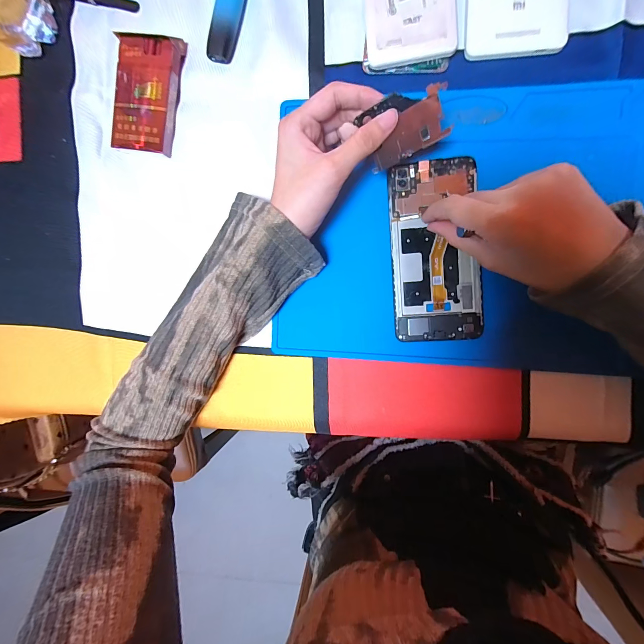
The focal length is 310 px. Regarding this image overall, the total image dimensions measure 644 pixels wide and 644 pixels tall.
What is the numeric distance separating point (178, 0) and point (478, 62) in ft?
0.92

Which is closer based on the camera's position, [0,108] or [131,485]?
[131,485]

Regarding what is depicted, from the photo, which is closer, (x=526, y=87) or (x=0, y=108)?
(x=526, y=87)

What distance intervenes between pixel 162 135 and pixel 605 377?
438 millimetres

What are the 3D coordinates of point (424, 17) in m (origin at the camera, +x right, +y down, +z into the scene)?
(0.083, -0.245, 0.252)

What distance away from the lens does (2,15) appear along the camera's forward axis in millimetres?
280

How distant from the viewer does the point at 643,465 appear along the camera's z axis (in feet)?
1.69

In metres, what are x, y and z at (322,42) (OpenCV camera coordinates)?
(0.001, -0.247, 0.277)

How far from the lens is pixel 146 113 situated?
289 millimetres

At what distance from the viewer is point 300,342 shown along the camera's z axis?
290 millimetres

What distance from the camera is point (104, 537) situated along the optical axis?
0.19 meters

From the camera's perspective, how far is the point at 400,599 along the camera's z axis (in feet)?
0.72

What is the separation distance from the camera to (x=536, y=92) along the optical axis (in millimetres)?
252

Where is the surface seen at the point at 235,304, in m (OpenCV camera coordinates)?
(-0.069, -0.014, 0.251)

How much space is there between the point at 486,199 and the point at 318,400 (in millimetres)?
207

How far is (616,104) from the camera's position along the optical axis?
24.4cm

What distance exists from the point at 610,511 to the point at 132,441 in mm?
768

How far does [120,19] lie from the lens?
303 millimetres

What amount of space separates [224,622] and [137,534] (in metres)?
1.35

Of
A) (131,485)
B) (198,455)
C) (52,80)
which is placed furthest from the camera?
(198,455)

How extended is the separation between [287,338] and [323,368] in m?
0.04

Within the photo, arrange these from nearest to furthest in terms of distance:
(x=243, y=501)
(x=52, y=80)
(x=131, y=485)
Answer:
(x=131, y=485), (x=52, y=80), (x=243, y=501)
